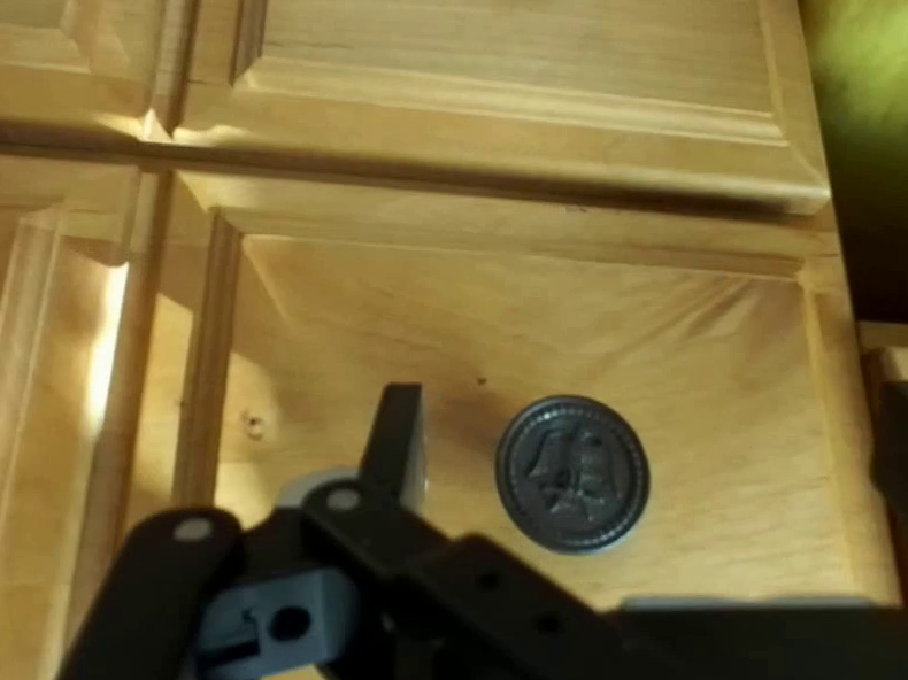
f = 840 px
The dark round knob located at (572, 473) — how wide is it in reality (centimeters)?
3.1
